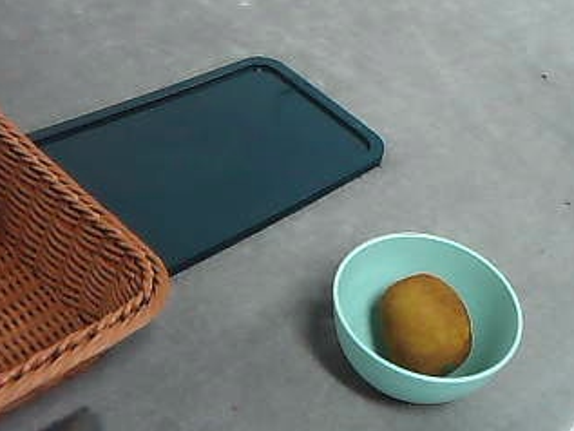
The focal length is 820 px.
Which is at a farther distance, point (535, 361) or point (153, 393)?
point (535, 361)

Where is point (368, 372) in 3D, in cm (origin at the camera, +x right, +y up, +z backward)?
(4.8, -9.3, -48.2)

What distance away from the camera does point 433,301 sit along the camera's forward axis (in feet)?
1.68

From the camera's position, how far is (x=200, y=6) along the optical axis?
31.92 inches

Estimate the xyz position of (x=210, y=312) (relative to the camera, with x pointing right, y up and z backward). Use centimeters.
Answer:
(-4.8, -6.2, -54.1)

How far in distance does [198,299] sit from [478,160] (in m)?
0.29

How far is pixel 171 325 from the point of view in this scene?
529mm

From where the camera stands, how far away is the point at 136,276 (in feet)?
1.56

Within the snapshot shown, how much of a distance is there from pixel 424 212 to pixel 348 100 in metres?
0.15

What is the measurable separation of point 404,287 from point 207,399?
0.458 ft

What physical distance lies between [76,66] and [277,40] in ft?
0.60

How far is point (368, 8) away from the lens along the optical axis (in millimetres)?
866

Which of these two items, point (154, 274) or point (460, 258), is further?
point (460, 258)

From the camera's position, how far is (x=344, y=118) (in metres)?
0.70

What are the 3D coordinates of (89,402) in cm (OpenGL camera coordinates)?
(-10.9, -10.5, -48.1)

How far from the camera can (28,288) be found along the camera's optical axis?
522 mm

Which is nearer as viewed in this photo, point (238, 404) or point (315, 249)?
point (238, 404)

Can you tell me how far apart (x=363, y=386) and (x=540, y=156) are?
0.32 meters

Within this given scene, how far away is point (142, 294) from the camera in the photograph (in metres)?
0.46

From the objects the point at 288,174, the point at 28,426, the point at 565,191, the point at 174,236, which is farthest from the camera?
the point at 565,191

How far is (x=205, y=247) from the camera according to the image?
57.8 cm

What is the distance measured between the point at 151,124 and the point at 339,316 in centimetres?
26.2

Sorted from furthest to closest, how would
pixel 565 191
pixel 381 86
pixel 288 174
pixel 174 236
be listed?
pixel 381 86
pixel 565 191
pixel 288 174
pixel 174 236
